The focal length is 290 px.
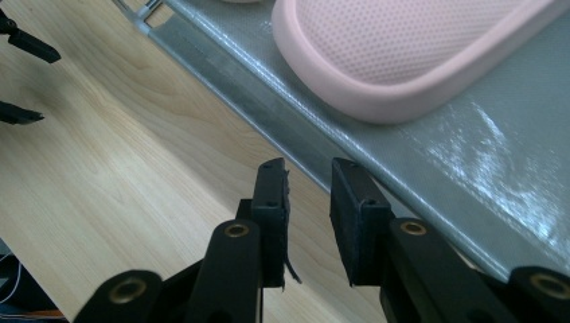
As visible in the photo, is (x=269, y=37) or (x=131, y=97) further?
(x=131, y=97)

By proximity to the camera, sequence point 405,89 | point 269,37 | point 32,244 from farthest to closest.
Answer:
point 32,244, point 269,37, point 405,89

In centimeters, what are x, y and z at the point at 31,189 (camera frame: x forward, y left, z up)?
(33.8, 29.5, -3.2)

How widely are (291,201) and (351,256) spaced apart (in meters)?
0.235

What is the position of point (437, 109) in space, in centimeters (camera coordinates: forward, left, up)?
(13.5, -7.1, 2.4)

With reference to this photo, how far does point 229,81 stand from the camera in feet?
1.118

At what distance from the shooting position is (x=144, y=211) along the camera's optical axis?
324mm

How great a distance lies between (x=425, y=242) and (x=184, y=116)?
31.9cm

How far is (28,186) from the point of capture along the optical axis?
1.113ft

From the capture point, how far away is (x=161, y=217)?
12.66 inches

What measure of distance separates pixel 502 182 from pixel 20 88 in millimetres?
495

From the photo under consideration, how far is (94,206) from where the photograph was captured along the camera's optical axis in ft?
1.080

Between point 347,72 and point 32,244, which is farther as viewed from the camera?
point 32,244

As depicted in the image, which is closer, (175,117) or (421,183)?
(421,183)

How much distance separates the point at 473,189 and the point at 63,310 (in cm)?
39.9

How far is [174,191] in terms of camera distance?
0.325 m

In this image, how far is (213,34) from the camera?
0.139 meters

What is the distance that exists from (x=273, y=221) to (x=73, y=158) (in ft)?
1.187

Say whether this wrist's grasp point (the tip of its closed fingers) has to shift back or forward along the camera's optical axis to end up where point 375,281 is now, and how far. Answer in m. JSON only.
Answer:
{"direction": "back", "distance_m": 0.033}

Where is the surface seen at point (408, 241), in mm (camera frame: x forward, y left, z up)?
(65, -28, -18)

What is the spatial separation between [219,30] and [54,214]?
326 mm

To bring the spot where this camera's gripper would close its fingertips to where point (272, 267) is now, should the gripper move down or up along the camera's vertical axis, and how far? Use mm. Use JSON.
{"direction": "down", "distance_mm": 22}

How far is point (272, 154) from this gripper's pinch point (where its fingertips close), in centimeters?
21.3

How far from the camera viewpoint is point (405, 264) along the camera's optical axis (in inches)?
2.41

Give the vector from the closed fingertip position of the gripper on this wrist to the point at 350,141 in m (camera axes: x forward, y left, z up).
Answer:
(0.000, -0.016, 0.014)

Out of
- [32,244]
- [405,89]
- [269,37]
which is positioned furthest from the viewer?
[32,244]

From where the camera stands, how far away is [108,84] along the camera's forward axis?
1.160 ft
